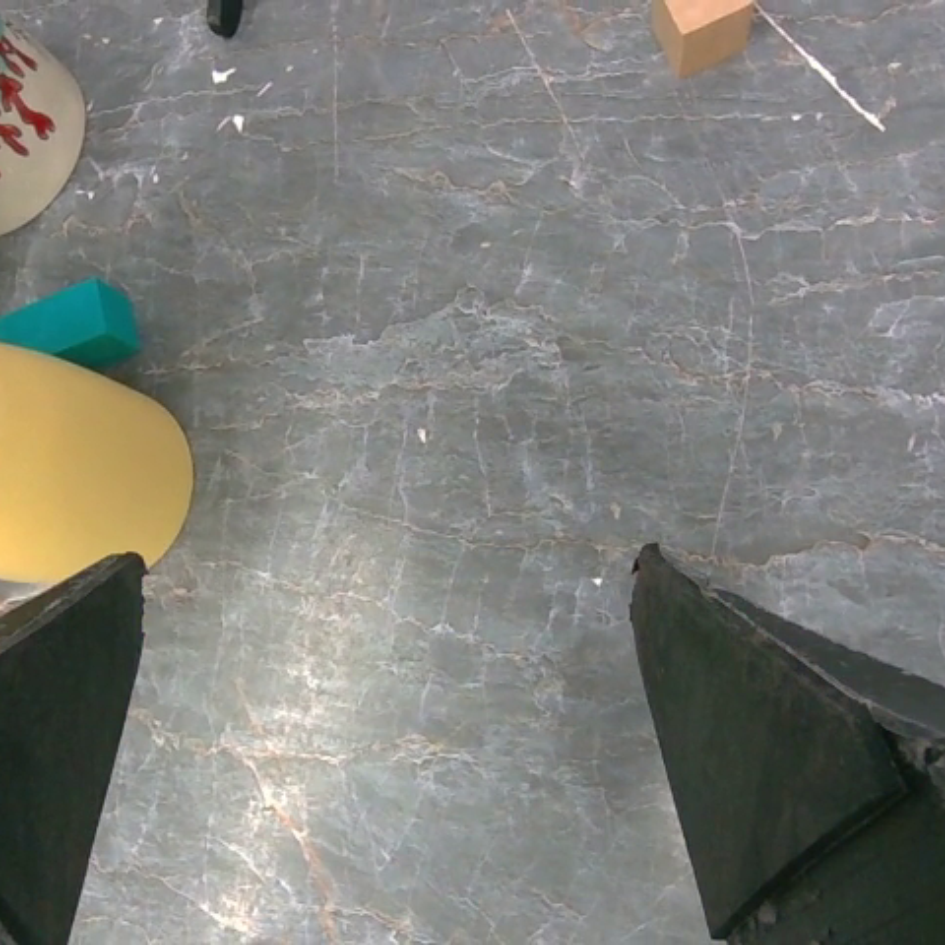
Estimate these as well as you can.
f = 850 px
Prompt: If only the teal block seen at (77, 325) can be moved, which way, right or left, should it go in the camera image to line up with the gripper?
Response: right

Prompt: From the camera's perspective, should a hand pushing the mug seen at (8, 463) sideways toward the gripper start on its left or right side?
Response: left

